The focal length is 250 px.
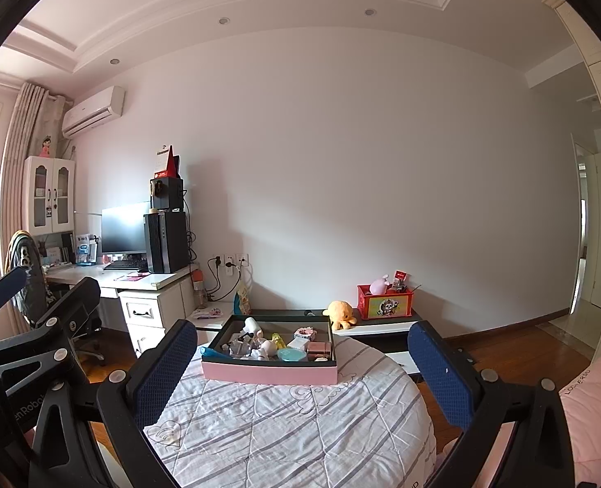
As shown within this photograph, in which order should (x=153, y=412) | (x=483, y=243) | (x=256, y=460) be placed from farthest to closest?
(x=483, y=243)
(x=256, y=460)
(x=153, y=412)

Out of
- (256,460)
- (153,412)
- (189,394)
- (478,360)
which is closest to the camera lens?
(153,412)

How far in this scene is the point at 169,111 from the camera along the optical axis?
1.597 metres

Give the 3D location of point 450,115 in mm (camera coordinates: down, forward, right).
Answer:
(-1008, 1525, 1163)

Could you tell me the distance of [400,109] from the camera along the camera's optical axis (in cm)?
154.4

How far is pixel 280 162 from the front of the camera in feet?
5.281

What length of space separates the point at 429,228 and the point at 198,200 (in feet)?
5.319

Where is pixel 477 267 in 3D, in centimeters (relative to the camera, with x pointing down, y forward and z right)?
(16.9, 161.3, 138.0)

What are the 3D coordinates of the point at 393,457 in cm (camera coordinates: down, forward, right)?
(30.1, 24.2, 13.3)

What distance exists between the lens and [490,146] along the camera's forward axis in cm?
152.7

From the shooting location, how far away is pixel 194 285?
61.46 inches

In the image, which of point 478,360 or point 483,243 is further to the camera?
point 483,243

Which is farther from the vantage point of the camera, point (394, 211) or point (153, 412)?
point (394, 211)

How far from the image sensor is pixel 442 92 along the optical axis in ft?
4.940

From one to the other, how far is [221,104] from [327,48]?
36.17 inches

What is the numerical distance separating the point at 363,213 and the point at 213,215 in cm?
100.6

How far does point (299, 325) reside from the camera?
26.81 inches

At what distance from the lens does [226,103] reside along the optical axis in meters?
1.582

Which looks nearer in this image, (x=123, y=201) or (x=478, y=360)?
(x=478, y=360)

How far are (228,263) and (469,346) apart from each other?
78.51 inches

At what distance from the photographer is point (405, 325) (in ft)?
4.395

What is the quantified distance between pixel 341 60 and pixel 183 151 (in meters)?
1.361

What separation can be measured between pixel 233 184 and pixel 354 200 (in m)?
0.816
